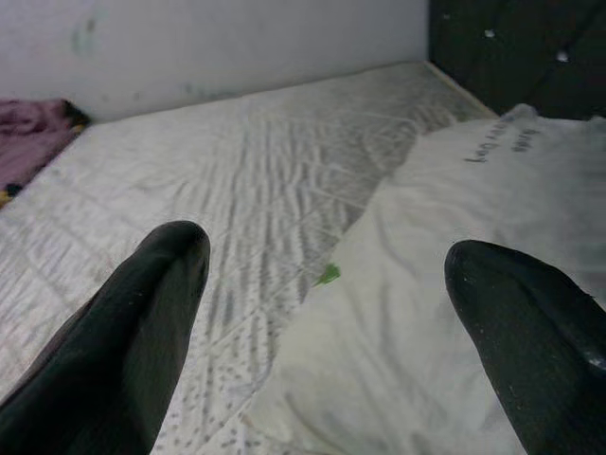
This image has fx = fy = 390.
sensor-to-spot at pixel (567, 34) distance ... 65.7 cm
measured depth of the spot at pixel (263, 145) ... 103.0 cm
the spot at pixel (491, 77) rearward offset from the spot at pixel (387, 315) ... 56.0 cm
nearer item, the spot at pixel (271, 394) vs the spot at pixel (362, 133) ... the spot at pixel (271, 394)
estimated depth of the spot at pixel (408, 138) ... 92.4 cm
